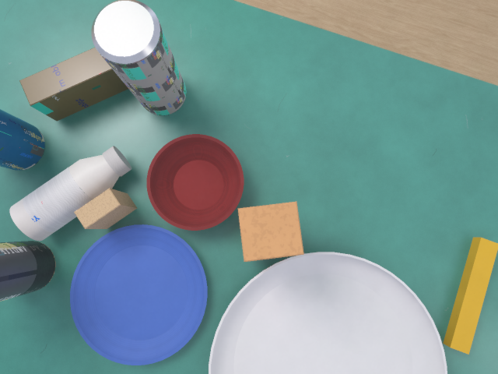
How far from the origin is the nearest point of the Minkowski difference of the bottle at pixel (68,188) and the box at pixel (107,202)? 0.5 cm.
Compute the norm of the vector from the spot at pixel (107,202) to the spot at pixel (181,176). 8.4 cm.
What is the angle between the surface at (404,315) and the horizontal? 23°.
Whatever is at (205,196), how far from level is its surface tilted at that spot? 0°.
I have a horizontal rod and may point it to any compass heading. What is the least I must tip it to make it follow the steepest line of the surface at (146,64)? 90°.
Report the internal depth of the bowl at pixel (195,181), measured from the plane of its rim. 2.5 cm.
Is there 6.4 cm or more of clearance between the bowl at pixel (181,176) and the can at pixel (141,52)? No.
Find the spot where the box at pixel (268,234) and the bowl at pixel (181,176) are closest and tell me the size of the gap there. 0.7 cm.
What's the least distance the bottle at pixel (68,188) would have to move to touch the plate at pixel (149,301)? 3.2 cm.
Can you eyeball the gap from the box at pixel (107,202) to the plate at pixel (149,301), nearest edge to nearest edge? 0.6 cm.
